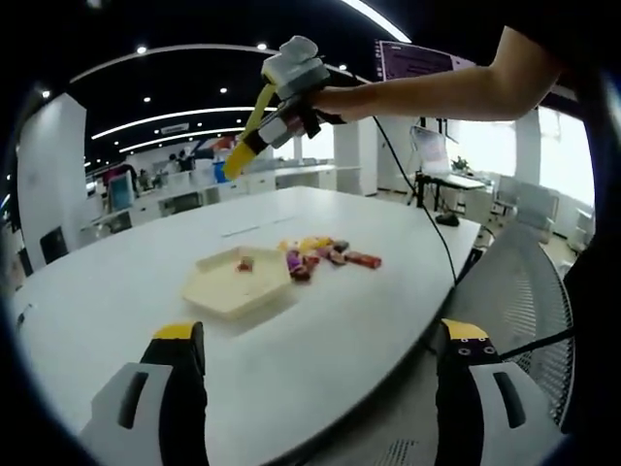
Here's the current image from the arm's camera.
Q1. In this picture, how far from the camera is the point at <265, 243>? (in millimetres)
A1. Looks like 540 mm.

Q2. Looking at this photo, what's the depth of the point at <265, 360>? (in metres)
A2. 0.209 m from the camera.

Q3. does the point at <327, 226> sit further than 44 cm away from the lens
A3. yep

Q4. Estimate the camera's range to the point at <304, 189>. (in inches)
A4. It's roughly 51.2 in from the lens.

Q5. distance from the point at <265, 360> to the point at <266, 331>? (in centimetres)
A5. It's about 5.1 cm.

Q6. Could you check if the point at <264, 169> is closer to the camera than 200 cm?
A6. nope

